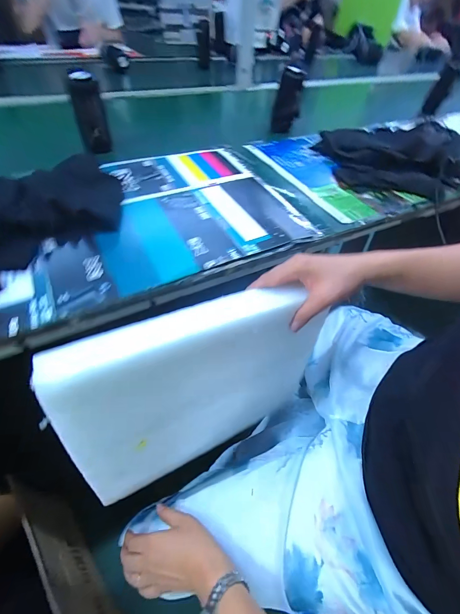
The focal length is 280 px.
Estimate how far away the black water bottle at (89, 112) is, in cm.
57.3
